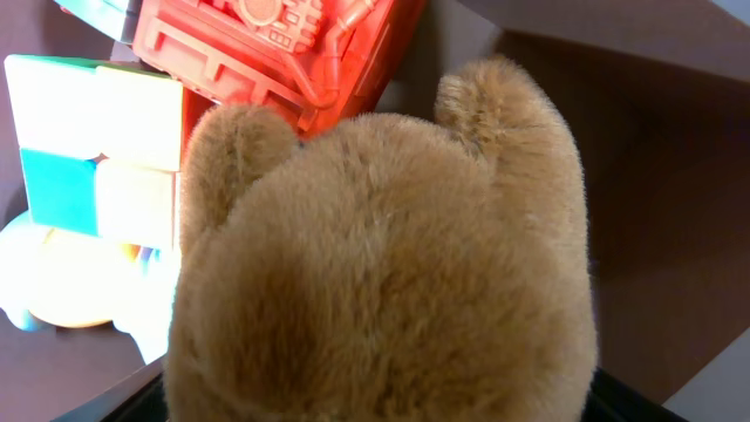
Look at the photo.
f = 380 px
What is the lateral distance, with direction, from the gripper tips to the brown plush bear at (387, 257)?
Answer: The lateral shift required before the jaws line up with the brown plush bear at (387, 257) is 3 mm to the right.
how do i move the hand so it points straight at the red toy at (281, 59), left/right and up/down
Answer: To line the gripper up with the red toy at (281, 59), it should move 21 mm to the left and 65 mm up.
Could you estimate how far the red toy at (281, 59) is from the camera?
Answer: The distance between the camera and the red toy at (281, 59) comes out to 87 mm.
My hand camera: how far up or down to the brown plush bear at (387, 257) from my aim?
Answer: According to the wrist camera, the brown plush bear at (387, 257) sits relative to the claw's center line at 41 mm up.
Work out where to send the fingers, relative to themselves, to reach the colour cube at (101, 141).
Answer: The arm brings its fingertips to the colour cube at (101, 141) by translating the gripper 75 mm to the left, 44 mm up and 31 mm forward.
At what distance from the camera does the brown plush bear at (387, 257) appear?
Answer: In this image, the depth of the brown plush bear at (387, 257) is roughly 56 mm.
